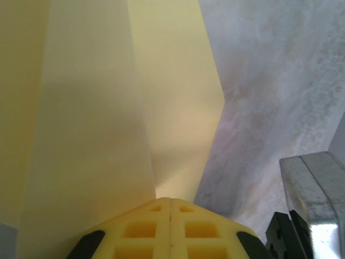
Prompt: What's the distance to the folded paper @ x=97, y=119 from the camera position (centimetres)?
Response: The camera is 6.5 centimetres from the folded paper @ x=97, y=119.

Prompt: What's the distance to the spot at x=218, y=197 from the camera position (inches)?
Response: Around 6.3 inches.

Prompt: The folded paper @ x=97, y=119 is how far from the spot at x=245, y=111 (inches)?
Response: Looks like 4.1 inches.

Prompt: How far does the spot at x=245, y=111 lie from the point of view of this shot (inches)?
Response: Estimated at 5.5 inches.

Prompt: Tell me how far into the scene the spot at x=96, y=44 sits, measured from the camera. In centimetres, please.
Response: Its depth is about 6.1 centimetres.

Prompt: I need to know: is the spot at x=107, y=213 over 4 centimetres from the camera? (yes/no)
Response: Yes.

